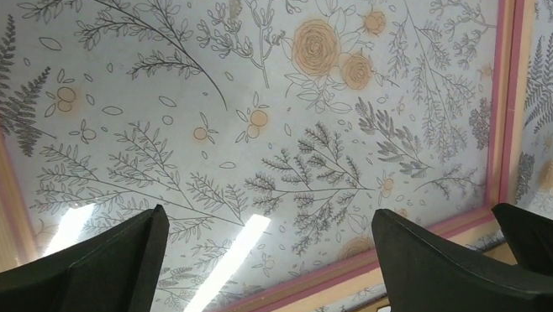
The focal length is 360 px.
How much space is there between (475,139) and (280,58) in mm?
228

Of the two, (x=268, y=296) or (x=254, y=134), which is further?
(x=268, y=296)

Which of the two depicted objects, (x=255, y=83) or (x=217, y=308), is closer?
(x=255, y=83)

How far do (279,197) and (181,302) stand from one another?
103mm

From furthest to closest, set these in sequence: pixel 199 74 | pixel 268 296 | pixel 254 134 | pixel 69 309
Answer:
1. pixel 268 296
2. pixel 254 134
3. pixel 199 74
4. pixel 69 309

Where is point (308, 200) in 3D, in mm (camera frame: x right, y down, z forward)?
(25, 35, 283)

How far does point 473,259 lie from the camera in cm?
8.8

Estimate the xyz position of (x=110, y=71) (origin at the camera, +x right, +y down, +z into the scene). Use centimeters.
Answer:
(-9.4, -4.8, 20.5)

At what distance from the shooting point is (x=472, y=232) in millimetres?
377

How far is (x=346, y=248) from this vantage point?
311 millimetres

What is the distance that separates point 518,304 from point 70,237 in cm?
22.5

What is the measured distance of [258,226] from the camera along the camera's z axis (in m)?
0.268

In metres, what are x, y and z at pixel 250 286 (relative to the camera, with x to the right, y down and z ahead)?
(-0.020, 0.101, 0.275)

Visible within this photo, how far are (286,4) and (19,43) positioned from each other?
6.15 inches

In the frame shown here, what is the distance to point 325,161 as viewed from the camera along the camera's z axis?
28.3 cm

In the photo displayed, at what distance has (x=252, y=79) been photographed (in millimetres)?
243

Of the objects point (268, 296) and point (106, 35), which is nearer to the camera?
point (106, 35)

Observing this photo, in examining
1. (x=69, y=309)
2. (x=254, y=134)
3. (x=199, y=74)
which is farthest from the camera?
(x=254, y=134)

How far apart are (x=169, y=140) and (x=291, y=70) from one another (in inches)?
3.79

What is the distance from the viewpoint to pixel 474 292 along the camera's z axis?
7.3 cm

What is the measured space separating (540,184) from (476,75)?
0.626 feet

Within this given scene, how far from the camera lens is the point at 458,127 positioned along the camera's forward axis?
0.343 metres

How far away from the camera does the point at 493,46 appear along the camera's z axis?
343mm
